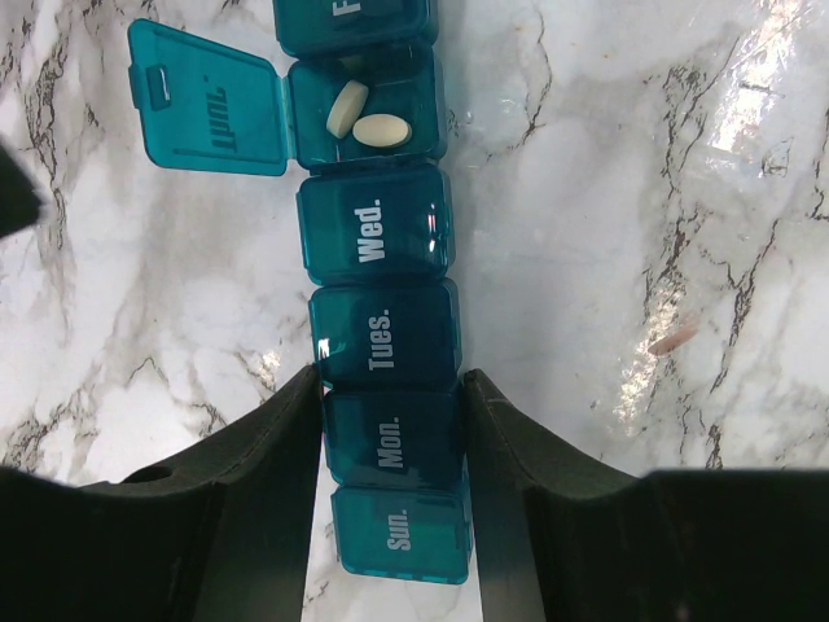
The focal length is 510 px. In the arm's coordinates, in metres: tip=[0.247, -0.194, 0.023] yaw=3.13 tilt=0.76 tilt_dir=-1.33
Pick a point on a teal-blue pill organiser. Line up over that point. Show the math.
Teal-blue pill organiser: pixel (376, 227)
Where the gripper would land: (396, 381)
Error right in the image ≈ 0.001 m
Error up in the image ≈ 0.043 m
Image right, in the arm's axes = (cos(yaw), sin(yaw)) = (cos(3.13), sin(3.13)) = (-1.000, 0.012)
Image up, in the arm's axes = (-sin(yaw), cos(yaw)) = (-0.012, -1.000)
Move = error right × image right + error up × image up = 0.001 × (-1.000, 0.012) + 0.043 × (-0.012, -1.000) = (-0.002, -0.043) m
New position = tip + move = (0.247, -0.194) + (-0.002, -0.043) = (0.245, -0.237) m
Distance to move = √((-0.002)² + (-0.043)²) = 0.043 m
Lined up before moving (within 0.02 m)? 0.043 ≥ 0.02, so no
